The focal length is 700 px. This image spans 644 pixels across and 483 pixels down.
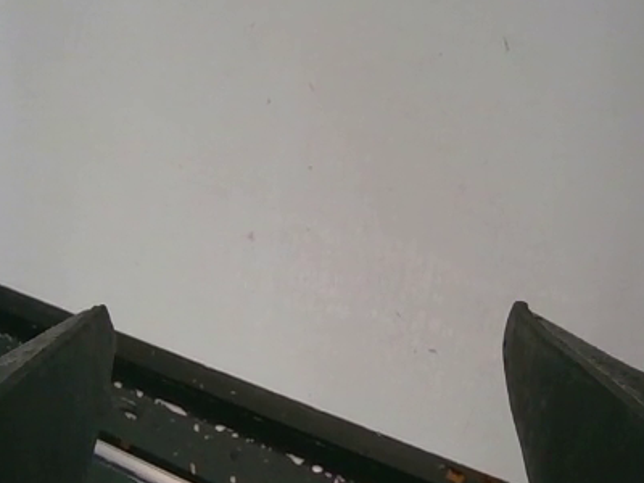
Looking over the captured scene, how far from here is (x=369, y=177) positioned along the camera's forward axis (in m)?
0.356

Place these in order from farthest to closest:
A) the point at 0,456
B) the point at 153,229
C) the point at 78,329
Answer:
1. the point at 153,229
2. the point at 78,329
3. the point at 0,456

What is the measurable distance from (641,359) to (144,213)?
0.285 metres

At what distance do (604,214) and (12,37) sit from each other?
374mm

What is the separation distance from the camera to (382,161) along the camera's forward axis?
1.155 ft

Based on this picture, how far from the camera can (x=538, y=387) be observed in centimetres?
12.6

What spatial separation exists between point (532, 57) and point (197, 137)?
0.188 meters

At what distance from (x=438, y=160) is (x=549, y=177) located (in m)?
0.053

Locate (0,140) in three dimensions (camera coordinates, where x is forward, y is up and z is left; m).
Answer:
(0.466, 0.068, 0.218)

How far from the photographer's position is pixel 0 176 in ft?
1.549

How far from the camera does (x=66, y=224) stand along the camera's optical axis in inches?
17.85

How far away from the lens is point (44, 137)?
448mm

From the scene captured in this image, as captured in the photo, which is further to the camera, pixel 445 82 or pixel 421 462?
pixel 421 462

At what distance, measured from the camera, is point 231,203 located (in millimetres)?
396

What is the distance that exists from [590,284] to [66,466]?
0.261 m

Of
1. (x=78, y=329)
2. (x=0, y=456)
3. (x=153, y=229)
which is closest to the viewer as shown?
(x=0, y=456)

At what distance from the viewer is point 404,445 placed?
1.244 feet

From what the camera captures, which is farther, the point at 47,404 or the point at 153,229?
the point at 153,229

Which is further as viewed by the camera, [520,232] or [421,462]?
[421,462]

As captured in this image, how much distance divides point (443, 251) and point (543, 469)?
0.227 metres

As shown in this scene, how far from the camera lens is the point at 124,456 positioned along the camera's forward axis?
46.5cm

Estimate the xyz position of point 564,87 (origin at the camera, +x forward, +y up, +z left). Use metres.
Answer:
(0.309, 0.068, -0.108)

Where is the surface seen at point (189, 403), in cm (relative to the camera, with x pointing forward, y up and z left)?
(43.9, -10.3, 8.4)
